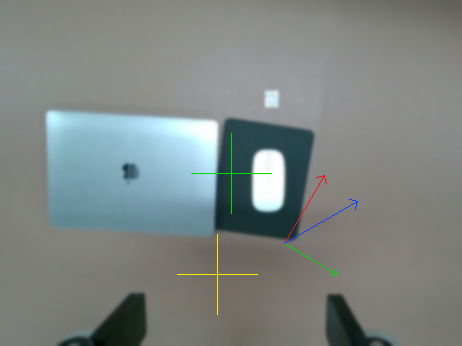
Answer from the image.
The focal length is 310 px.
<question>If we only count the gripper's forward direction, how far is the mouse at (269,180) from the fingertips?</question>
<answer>40.2 centimetres</answer>
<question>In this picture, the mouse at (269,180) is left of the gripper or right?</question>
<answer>Right</answer>
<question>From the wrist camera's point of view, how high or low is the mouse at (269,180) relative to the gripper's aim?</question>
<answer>Up by 3.7 centimetres</answer>
